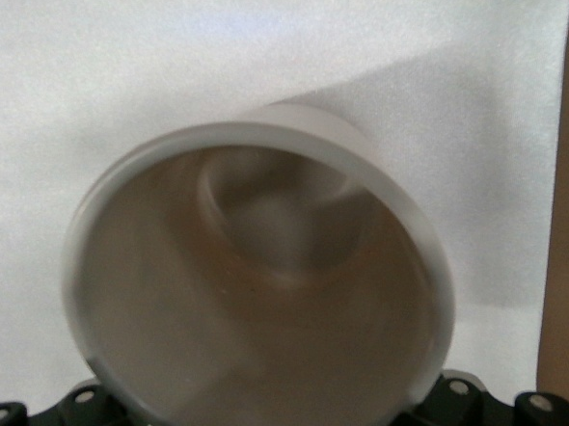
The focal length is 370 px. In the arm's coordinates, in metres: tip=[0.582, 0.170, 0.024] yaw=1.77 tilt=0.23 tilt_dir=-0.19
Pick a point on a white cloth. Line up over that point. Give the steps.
White cloth: at (438, 57)
Where the gripper would land: (291, 305)
Gap right in the image ~ 0.059 m
Gap up in the image ~ 0.114 m
Image right, in the arm's axes = (cos(yaw), sin(yaw)) = (cos(1.77), sin(1.77)) = (-0.198, 0.980)
Image up, in the arm's axes = (-sin(yaw), cos(yaw)) = (-0.980, -0.198)
Move = gap right * image right + gap up * image up = 0.059 * (-0.198, 0.980) + 0.114 * (-0.980, -0.198) = (-0.123, 0.035) m
New position = tip + move = (0.582, 0.170) + (-0.123, 0.035) = (0.459, 0.205) m
Length of the move = sqrt((-0.123)**2 + 0.035**2) = 0.128 m
Lined up before moving (within 0.02 m)? 0.128 >= 0.02, so no
